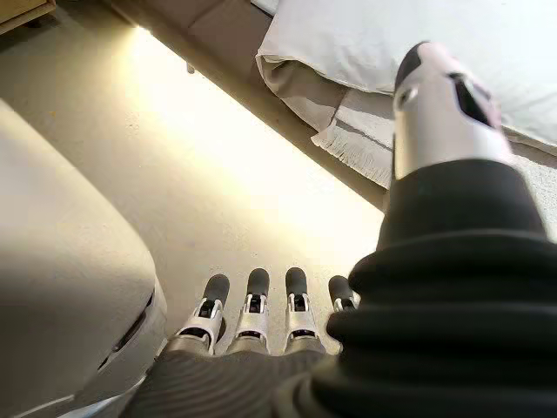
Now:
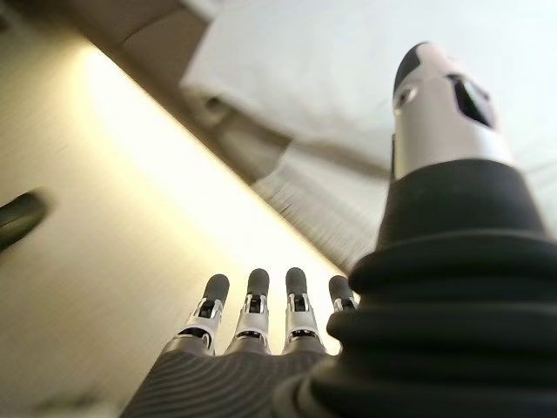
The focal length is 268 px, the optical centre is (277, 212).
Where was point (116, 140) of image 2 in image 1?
[175, 109]
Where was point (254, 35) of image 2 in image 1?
[328, 6]
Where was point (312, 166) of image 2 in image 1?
[363, 117]
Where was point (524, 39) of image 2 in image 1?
out of view
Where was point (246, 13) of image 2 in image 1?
out of view
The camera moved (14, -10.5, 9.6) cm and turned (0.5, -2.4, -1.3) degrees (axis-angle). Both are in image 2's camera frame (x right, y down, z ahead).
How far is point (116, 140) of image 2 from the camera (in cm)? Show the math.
Match in image 1: (175, 109)
Lens distortion: small
With the camera's turn undone = (175, 109) rotated by (-0.5, 2.4, 1.3) degrees = (190, 111)
Shift in x = 190 - 116 = 74 px
Pixels from centre = 190 - 277 = -87 px
Depth = (focal length * move right - pixels from centre * move ahead) / shift = (268 * 14 - (-87) * 9.6) / 74 = (3752 - (-835.2)) / 74 = 4587.2 / 74 = 62.0 cm
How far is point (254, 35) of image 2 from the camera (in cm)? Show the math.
Match in image 1: (328, 6)
Lens distortion: small
With the camera's turn undone = (328, 6) rotated by (-0.5, 2.4, 1.3) degrees = (344, 9)
Shift in x = 344 - 254 = 90 px
Pixels from centre = 344 - 277 = 67 px
Depth = (focal length * move right - pixels from centre * move ahead) / shift = (268 * 14 - 67 * 9.6) / 90 = (3752 - 643.2) / 90 = 3108.8 / 90 = 34.5 cm
